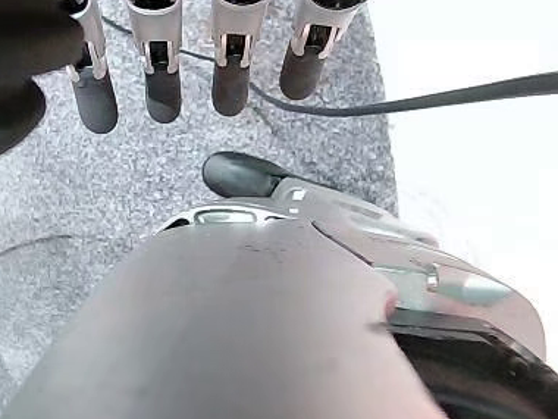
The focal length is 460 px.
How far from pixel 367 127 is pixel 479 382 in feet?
1.88

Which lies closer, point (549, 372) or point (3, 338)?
point (549, 372)

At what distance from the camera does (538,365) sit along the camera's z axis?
123 mm

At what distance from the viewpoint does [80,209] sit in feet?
2.12

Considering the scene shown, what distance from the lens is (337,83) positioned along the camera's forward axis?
26.13 inches

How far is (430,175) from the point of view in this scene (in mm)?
689

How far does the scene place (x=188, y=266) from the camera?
12.2 centimetres

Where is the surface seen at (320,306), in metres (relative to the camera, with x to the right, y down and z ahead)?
(0.010, 0.023, 0.114)

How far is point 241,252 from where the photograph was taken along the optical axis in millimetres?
133

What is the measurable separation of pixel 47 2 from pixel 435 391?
4.30 inches

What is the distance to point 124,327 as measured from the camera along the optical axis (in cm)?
9.7

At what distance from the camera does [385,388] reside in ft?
0.31

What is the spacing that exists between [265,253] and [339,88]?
0.56 m

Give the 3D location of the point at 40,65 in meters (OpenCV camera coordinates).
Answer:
(-0.031, -0.019, 0.055)

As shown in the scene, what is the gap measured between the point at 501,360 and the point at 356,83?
0.58 metres

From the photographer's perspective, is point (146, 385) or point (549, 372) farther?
point (549, 372)

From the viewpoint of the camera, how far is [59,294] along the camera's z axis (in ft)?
2.15

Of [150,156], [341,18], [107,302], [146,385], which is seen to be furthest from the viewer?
[150,156]

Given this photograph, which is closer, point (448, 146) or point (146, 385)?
point (146, 385)

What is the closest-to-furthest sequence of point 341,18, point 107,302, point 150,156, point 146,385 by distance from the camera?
point 146,385 → point 107,302 → point 341,18 → point 150,156

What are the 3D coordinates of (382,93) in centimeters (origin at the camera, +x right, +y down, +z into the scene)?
(13.5, -15.6, 66.6)

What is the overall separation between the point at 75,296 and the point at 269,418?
25.83 inches

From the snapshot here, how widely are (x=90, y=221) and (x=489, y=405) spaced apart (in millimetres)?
628
